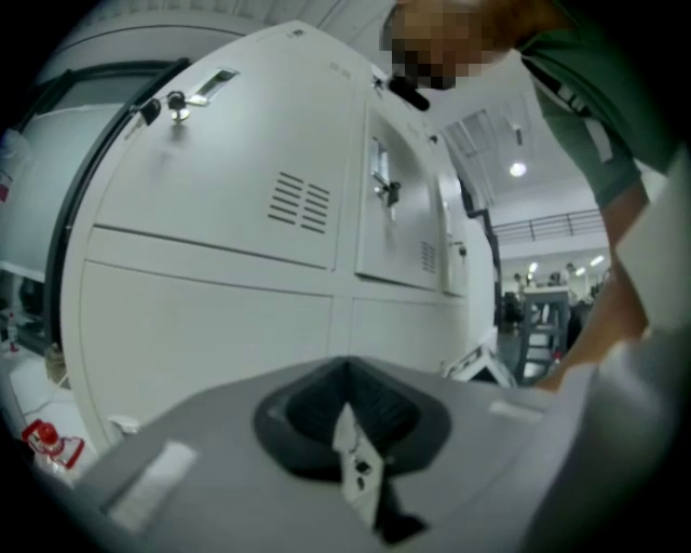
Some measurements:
Say which is nearer to the lens: the latch at (384, 186) or the point at (203, 225).
The point at (203, 225).
Please compute the straight-line distance between the point at (382, 185) and the latch at (384, 186). Report lengths in meters.
0.035 m.
Where along the depth axis is the point at (477, 315), counting from the camera? Report lengths in meters.
0.531 m.
